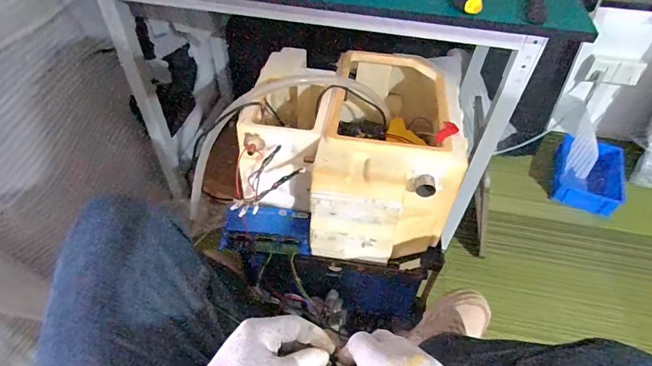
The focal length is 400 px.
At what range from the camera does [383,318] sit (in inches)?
32.75

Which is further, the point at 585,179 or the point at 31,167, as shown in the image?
the point at 585,179

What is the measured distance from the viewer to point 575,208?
1384mm

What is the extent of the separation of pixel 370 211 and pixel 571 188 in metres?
1.105

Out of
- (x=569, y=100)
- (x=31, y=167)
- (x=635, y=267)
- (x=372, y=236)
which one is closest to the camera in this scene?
(x=372, y=236)

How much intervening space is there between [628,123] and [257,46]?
1354mm

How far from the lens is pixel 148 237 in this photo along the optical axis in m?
0.437

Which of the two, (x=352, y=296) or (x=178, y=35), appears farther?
(x=178, y=35)

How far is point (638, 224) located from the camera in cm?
135.0

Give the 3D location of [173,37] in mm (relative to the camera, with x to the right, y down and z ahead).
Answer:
(-452, -432, 1203)

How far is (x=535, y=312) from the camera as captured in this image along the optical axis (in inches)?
45.30

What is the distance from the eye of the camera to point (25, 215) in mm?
766

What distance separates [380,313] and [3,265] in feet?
2.378

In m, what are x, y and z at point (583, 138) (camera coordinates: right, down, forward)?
(0.879, -0.150, 1.382)

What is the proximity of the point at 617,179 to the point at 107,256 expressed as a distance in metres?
1.480

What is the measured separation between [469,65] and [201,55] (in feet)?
2.799

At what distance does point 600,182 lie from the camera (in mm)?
1349

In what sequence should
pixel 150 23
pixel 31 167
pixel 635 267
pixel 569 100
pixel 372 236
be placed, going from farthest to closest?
pixel 569 100
pixel 635 267
pixel 150 23
pixel 31 167
pixel 372 236

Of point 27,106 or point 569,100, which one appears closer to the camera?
point 27,106

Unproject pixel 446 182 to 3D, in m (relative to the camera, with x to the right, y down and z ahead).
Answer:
(0.197, -0.001, 0.663)

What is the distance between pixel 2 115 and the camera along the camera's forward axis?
737mm

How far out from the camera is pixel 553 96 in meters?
1.402

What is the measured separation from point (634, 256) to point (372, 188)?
3.780 ft
